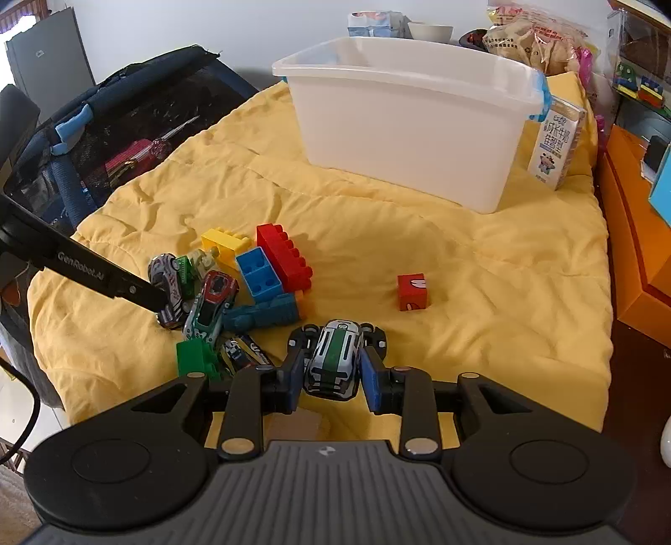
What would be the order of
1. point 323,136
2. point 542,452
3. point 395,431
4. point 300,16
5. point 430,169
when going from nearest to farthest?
point 542,452 < point 395,431 < point 430,169 < point 323,136 < point 300,16

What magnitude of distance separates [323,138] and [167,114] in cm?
84.0

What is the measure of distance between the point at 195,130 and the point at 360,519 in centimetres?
108.0

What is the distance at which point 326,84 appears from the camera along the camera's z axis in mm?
264

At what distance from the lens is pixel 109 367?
20.9cm

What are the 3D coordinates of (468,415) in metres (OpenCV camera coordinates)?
(0.036, 0.035, 0.073)

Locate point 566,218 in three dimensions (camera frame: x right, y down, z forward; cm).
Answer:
(25.5, -7.2, 26.8)

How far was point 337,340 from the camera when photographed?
0.459 ft

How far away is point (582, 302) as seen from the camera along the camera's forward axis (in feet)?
0.679

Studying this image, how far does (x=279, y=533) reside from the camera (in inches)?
1.41

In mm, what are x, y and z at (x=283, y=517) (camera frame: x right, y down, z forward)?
(-8, 37, 39)

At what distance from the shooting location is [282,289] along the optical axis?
0.773ft

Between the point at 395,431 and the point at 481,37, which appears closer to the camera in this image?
the point at 395,431

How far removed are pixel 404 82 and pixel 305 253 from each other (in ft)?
0.574

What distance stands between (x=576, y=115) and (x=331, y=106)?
0.946 feet

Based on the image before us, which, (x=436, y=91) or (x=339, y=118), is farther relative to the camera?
(x=339, y=118)

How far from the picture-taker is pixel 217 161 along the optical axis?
40.0 cm

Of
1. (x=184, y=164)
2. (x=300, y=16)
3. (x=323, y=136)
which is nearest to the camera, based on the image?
(x=323, y=136)

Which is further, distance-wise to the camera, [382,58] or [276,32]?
[276,32]

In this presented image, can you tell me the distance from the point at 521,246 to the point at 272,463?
0.281 meters

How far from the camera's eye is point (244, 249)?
26.6cm

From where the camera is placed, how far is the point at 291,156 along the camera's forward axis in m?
0.389

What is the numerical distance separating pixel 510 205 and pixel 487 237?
72mm
